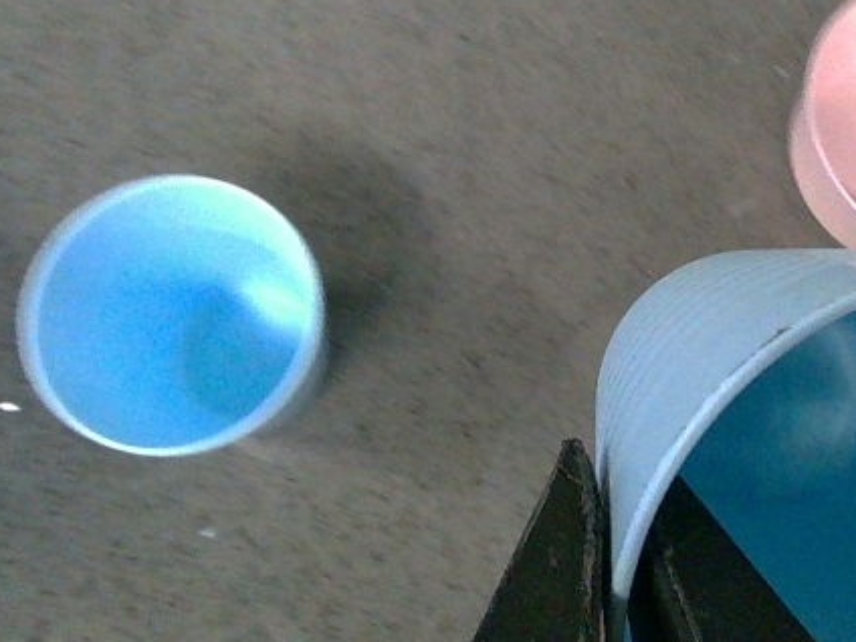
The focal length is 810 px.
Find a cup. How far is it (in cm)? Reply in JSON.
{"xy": [170, 311], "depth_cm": 26.8}
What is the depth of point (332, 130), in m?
0.316
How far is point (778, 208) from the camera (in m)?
0.333
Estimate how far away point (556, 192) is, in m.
0.322
